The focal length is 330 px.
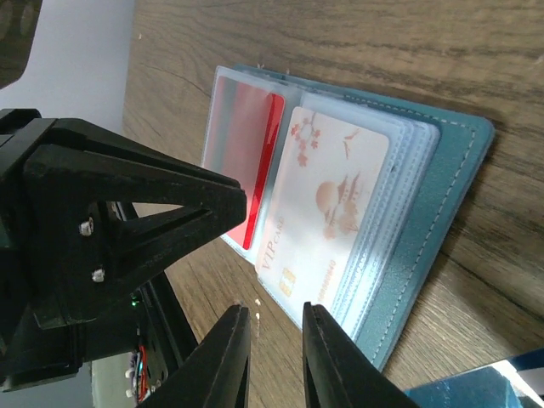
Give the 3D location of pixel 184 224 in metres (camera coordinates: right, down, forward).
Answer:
(-0.038, 0.009, 0.147)

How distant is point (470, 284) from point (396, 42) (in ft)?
0.283

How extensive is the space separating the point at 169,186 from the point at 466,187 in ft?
0.322

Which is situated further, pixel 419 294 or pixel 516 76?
pixel 419 294

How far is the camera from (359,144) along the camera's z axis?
11.7cm

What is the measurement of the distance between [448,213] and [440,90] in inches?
1.58

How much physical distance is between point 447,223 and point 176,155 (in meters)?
0.256

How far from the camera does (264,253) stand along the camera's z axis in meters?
0.167

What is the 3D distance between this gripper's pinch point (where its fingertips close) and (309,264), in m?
0.047

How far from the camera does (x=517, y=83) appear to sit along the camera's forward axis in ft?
0.293

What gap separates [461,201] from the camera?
0.318ft

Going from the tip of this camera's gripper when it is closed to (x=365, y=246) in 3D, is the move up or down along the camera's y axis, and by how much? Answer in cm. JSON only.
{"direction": "up", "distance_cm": 2.0}

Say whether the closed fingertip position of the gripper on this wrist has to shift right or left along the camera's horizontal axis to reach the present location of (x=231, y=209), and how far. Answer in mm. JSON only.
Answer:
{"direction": "left", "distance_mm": 18}

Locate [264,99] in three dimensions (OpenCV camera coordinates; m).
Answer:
(-0.003, -0.051, 0.160)

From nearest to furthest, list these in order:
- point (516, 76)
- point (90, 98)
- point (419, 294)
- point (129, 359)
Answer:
1. point (516, 76)
2. point (419, 294)
3. point (129, 359)
4. point (90, 98)

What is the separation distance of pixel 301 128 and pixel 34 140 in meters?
0.098

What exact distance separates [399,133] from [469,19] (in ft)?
0.128

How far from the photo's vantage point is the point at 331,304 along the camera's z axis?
0.426ft

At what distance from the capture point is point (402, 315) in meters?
0.109

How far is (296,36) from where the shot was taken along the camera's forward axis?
16.5cm

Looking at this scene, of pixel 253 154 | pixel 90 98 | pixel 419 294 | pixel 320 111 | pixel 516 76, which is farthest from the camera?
pixel 90 98

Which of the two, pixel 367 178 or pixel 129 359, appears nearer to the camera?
pixel 367 178

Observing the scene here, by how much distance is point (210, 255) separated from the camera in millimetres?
248

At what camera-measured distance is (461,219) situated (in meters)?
0.101

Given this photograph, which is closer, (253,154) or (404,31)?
(404,31)

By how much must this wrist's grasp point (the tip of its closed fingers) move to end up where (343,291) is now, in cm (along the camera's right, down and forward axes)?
(2.6, -0.1, 3.0)

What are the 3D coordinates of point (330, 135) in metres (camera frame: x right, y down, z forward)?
(0.023, -0.026, 0.128)
